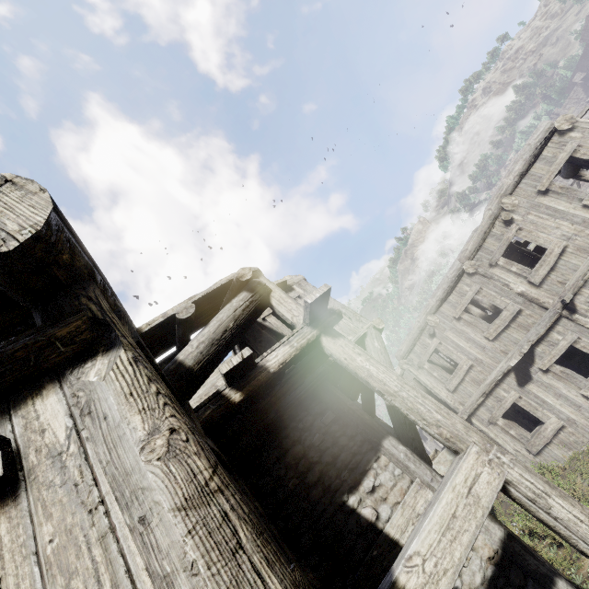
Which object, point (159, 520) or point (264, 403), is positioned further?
point (264, 403)

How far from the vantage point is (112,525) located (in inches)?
45.3

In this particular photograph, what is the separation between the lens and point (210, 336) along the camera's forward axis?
454 centimetres

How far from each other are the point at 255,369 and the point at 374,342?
3.95 metres

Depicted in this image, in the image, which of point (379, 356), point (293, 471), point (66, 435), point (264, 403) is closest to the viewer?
point (66, 435)

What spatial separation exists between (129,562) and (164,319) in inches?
150

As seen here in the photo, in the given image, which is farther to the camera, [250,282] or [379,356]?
[379,356]

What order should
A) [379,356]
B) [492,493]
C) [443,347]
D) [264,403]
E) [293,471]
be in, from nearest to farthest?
[492,493] → [264,403] → [293,471] → [379,356] → [443,347]

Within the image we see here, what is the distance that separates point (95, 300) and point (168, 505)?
4.76 feet

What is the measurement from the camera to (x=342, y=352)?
4.52m

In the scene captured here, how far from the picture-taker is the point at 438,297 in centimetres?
1061

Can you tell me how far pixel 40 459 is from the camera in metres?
1.33

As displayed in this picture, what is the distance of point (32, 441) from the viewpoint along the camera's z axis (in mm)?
1395

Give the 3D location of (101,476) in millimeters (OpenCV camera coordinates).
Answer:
(-831, 784, 1270)

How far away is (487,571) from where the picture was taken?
437 centimetres

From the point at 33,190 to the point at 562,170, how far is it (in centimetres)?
1703

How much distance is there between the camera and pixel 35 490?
125cm

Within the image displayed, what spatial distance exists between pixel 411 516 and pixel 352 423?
1.69m

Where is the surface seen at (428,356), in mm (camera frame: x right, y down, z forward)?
(5012, 2325, 11023)

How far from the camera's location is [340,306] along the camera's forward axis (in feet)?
26.4

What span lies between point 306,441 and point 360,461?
40.9 inches

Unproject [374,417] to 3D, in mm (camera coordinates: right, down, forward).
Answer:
(2205, 3403, 8156)

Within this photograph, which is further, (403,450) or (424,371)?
(424,371)
